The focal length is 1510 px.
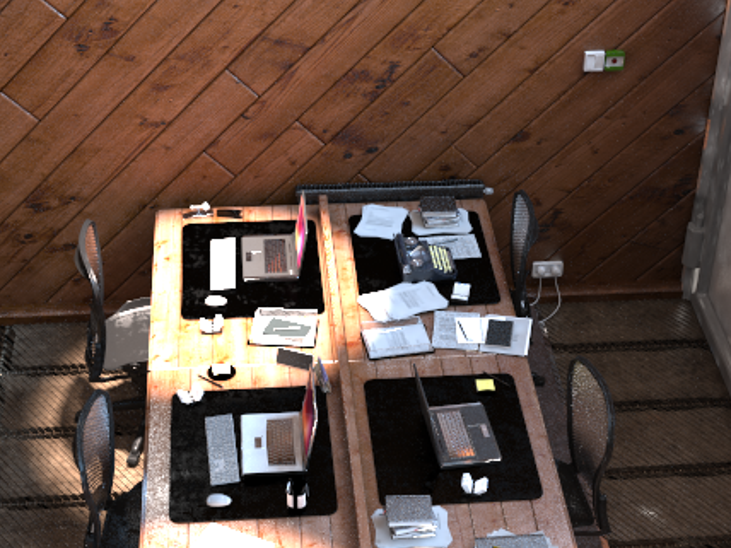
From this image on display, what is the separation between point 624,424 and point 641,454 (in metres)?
0.24

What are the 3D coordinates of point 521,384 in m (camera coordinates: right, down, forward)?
(0.71, 0.50, 6.84)

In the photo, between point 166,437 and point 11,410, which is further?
point 11,410

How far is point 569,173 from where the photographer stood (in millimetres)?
8237

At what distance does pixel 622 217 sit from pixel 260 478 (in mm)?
3067

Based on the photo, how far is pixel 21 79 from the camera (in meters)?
7.69

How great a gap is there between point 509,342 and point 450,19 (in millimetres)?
1714

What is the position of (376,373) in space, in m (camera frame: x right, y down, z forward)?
(0.05, 0.45, 6.91)

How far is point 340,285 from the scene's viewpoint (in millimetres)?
7476

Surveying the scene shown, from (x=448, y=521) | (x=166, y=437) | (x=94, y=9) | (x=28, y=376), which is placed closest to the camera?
(x=448, y=521)

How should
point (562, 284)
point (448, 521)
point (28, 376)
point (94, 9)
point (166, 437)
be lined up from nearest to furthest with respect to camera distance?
1. point (448, 521)
2. point (166, 437)
3. point (94, 9)
4. point (28, 376)
5. point (562, 284)

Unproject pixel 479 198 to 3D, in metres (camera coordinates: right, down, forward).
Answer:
(0.61, -0.40, 8.18)

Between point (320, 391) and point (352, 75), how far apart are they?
6.08 ft

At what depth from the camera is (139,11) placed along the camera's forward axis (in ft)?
24.7

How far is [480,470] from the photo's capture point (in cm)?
635

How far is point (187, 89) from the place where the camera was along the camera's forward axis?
25.5ft

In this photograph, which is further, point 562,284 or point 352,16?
point 562,284

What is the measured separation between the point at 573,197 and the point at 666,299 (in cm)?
89

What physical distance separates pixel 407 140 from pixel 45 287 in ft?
7.05

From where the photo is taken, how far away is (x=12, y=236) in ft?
26.9

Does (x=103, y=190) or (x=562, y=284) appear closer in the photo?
(x=103, y=190)

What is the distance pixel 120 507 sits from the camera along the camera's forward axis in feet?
21.5

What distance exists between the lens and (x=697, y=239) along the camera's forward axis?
8.38m
